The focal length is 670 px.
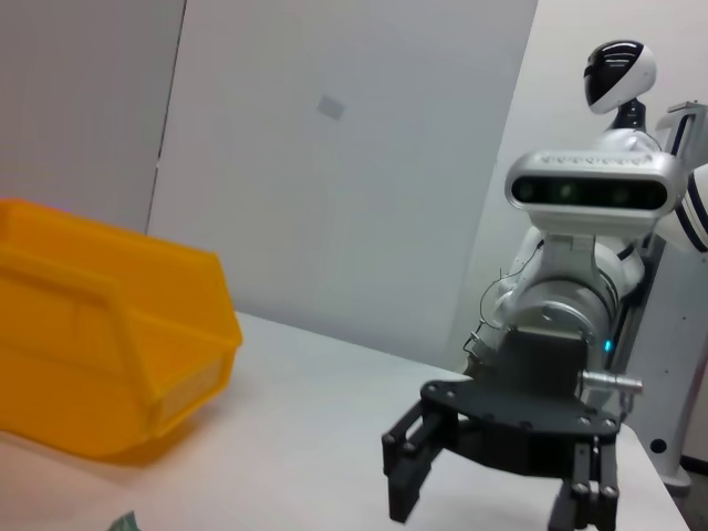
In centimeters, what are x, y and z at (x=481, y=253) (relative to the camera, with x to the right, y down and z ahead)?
(48.7, -5.0, 242.9)

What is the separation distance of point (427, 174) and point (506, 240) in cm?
169.1

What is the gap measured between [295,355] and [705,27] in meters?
2.12

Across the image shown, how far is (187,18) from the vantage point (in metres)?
0.81

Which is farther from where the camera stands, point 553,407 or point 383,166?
point 383,166

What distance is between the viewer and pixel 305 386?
632 millimetres

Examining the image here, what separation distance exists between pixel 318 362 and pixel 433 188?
251 mm

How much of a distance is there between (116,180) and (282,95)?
0.711ft

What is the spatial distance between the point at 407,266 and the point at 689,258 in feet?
4.23

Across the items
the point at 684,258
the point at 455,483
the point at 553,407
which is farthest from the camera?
the point at 684,258

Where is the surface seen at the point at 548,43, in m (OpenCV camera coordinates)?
(0.679, -0.756, 2.291)

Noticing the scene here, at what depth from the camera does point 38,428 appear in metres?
0.43

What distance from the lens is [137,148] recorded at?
791mm

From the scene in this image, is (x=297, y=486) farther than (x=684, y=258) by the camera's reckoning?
No

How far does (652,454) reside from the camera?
188.7 cm

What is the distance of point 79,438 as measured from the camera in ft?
1.39

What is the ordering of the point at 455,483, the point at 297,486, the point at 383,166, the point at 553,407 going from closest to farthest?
1. the point at 553,407
2. the point at 297,486
3. the point at 455,483
4. the point at 383,166

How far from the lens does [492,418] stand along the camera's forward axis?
0.32m

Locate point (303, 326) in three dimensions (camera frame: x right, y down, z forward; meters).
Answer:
(-0.054, 0.074, 0.844)

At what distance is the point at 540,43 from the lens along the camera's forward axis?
229.4cm

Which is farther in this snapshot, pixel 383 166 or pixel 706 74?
pixel 706 74

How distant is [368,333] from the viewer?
0.83 m

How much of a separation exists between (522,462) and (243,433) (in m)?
0.26
